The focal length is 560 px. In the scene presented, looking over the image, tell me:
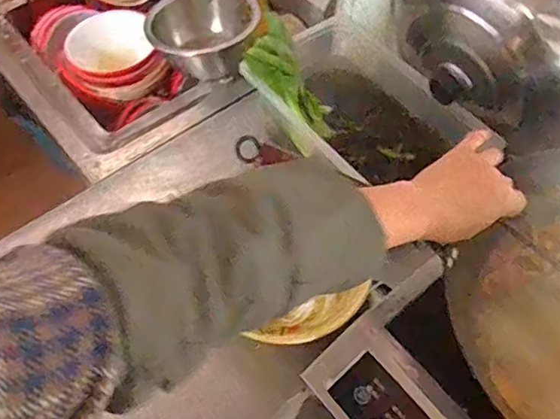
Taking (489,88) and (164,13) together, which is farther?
(164,13)

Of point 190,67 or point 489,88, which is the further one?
point 190,67

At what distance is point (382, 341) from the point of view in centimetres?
58.1

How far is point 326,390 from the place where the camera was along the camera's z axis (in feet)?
1.939

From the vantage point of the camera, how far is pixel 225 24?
3.367 feet

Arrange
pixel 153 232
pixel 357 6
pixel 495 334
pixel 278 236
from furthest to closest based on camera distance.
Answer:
pixel 357 6
pixel 495 334
pixel 278 236
pixel 153 232

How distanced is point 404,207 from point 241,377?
34.2 cm

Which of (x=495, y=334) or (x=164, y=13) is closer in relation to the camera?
(x=495, y=334)

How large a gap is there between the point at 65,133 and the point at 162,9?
288mm

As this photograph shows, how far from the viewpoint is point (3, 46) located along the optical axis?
1.090 meters

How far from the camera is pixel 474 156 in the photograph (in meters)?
0.515

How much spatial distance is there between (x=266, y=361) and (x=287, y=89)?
0.377m

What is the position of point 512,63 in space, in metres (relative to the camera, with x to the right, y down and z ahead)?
(0.296, -0.185, 0.699)

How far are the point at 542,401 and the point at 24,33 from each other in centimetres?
105.8

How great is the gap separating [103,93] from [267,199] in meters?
0.727

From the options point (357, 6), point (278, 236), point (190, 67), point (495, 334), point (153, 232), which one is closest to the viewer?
point (153, 232)

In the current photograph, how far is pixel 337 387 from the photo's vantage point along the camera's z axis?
58.8 cm

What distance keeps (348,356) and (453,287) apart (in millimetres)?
134

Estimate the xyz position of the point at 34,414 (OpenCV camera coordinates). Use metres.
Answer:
(-0.109, 0.091, 0.256)

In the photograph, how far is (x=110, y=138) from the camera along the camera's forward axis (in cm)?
93.6

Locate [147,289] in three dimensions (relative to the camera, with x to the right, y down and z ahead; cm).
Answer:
(-7.4, 4.5, 31.8)

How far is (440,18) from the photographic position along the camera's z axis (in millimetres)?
725

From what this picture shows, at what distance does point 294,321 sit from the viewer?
2.129 feet
